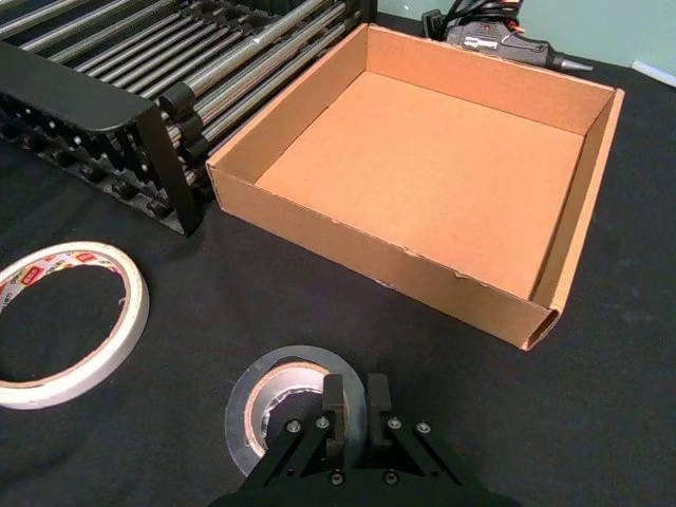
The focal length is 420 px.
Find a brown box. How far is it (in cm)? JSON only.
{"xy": [433, 166], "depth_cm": 29.2}
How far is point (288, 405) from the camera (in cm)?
18.8
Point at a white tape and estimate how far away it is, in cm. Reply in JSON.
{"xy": [59, 388], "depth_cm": 19.1}
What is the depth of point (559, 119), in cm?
31.3
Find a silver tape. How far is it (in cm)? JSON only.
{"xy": [268, 380], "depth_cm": 18.6}
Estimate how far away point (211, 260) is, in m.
0.246
